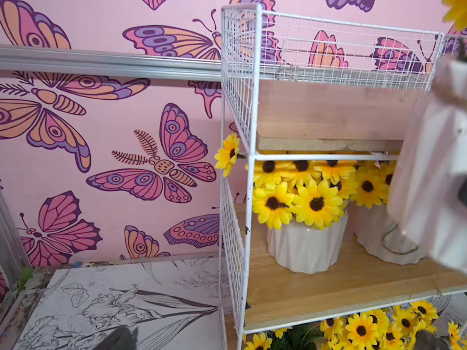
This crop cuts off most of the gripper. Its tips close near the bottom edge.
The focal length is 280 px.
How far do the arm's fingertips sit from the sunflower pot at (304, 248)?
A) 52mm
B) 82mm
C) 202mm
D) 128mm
C)
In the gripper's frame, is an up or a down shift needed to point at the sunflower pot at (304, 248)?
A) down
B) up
A)
